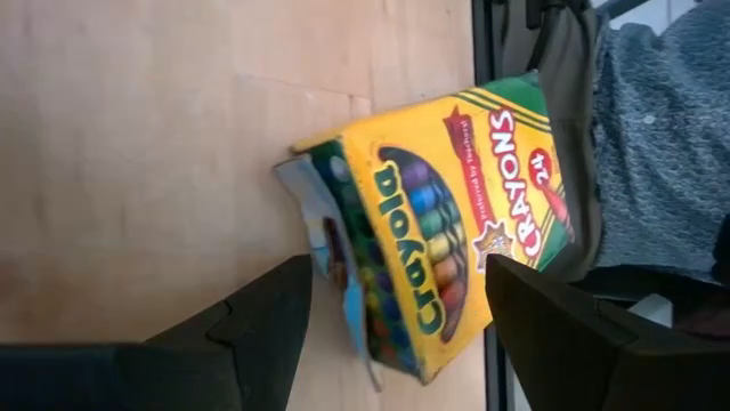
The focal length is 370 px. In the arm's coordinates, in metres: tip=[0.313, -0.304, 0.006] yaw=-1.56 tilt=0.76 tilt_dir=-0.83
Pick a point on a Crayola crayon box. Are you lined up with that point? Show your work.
Crayola crayon box: pixel (439, 223)
Going straight down, the gripper lands at: (402, 273)
Error right in the picture ~ 0.005 m
Error up in the picture ~ 0.014 m
Picture right, in the arm's axes = (cos(yaw), sin(yaw)) = (cos(-1.56), sin(-1.56)) = (0.011, -1.000)
Picture up, in the arm's axes = (-sin(yaw), cos(yaw)) = (1.000, 0.011)
Move = error right * picture right + error up * picture up = 0.005 * (0.011, -1.000) + 0.014 * (1.000, 0.011) = (0.014, -0.005) m
Goal = tip + move = (0.313, -0.304) + (0.014, -0.005) = (0.327, -0.309) m
Length of the move = sqrt(0.014**2 + (-0.005)**2) = 0.015 m
Lined up (within 0.02 m)? 0.015 < 0.02, so yes
